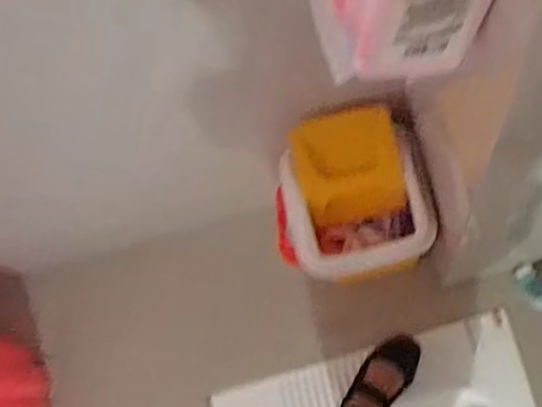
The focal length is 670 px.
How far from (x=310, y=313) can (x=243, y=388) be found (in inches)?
7.60

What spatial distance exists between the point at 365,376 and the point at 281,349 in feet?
0.560

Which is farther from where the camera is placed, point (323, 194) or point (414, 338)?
point (414, 338)

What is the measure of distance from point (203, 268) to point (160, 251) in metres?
0.088

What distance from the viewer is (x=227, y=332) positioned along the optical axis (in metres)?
1.341

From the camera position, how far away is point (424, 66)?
1.600 feet

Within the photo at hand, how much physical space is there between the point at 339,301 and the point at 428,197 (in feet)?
1.143

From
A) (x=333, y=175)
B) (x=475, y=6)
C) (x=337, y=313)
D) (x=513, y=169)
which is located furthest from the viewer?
(x=337, y=313)

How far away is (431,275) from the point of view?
1229mm

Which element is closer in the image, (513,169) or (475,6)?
(475,6)

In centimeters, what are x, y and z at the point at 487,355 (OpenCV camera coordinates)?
(40.9, 28.5, 120.3)

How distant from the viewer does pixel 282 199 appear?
1.103m

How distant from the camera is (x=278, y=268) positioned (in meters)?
1.304

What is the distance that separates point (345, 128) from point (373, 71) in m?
0.465

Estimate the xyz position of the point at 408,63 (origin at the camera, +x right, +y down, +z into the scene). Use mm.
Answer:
(102, -103, 478)

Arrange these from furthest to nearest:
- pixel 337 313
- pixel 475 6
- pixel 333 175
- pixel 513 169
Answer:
pixel 337 313 → pixel 513 169 → pixel 333 175 → pixel 475 6

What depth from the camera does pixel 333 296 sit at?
125.9 cm

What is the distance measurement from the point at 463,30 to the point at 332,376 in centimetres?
92.6

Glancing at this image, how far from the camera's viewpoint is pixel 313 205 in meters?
0.996

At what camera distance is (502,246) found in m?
1.193

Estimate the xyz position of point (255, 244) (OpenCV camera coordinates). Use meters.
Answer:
(-0.018, 0.078, 1.313)

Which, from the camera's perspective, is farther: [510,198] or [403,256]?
[510,198]

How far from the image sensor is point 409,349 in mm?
1233
